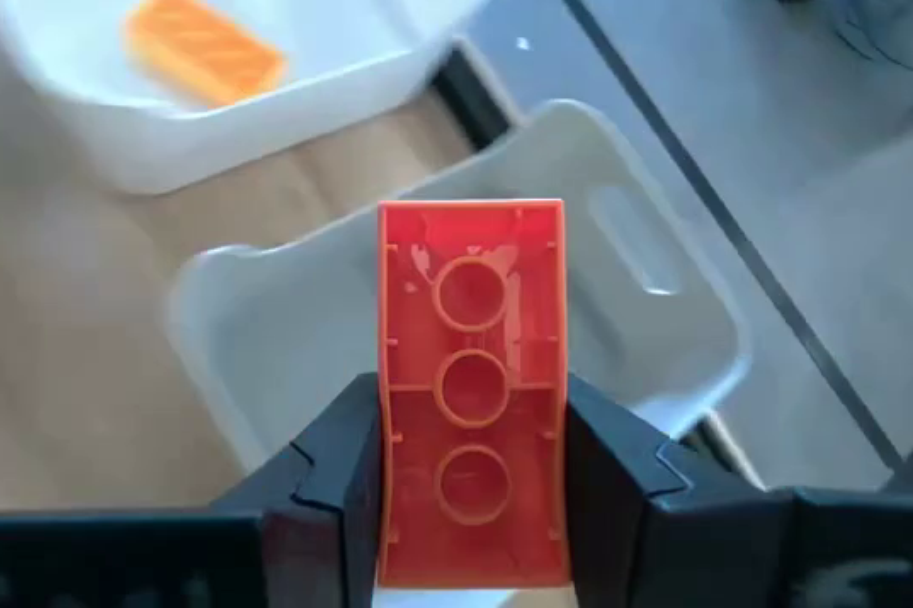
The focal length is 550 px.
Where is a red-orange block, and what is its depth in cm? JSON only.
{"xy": [471, 252], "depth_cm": 9.0}
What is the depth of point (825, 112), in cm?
175.9
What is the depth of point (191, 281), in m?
0.17
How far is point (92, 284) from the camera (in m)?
0.23
